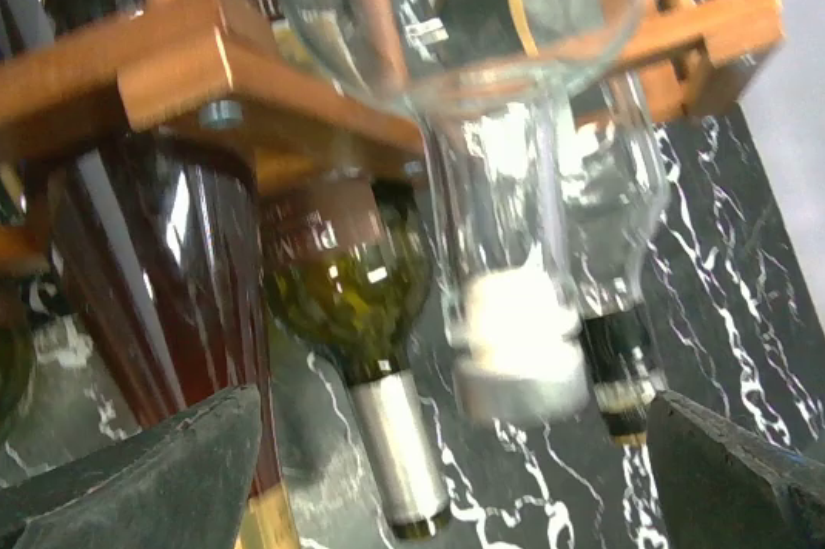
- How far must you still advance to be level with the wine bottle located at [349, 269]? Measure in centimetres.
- 9.9 cm ahead.
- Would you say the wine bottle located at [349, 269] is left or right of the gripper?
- Left, no doubt.
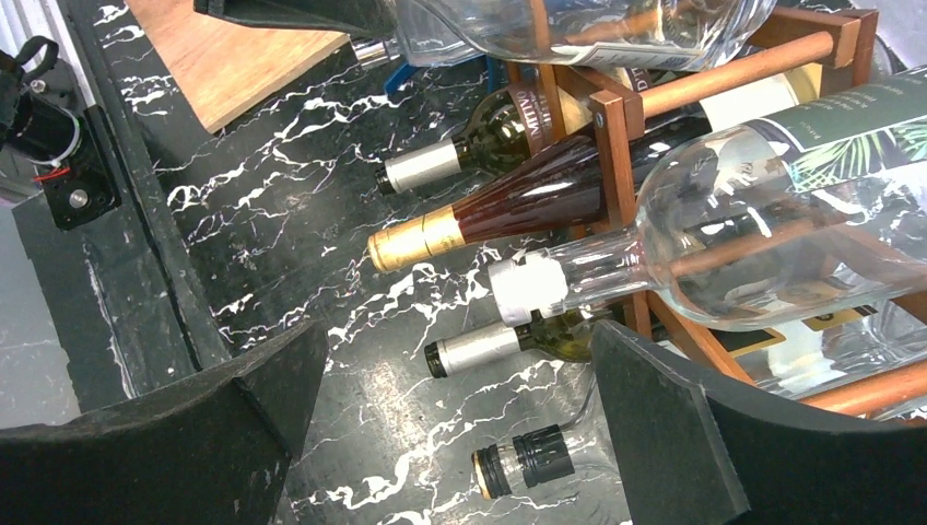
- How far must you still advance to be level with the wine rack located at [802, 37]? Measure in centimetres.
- 14.5 cm ahead.
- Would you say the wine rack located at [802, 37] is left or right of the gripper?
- Right, no doubt.
